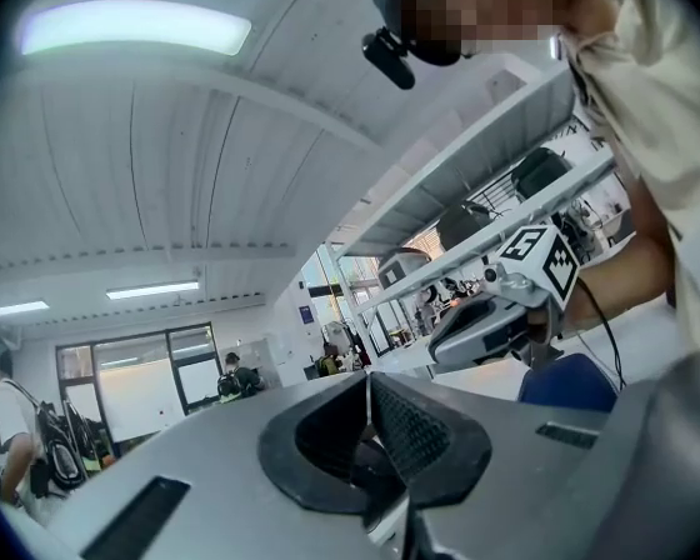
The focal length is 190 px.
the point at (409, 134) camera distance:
144 centimetres.
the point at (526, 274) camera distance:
17 centimetres.
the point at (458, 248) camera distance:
76 centimetres.
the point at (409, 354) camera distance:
112 centimetres.
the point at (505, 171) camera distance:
98 centimetres.
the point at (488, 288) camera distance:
23 centimetres.
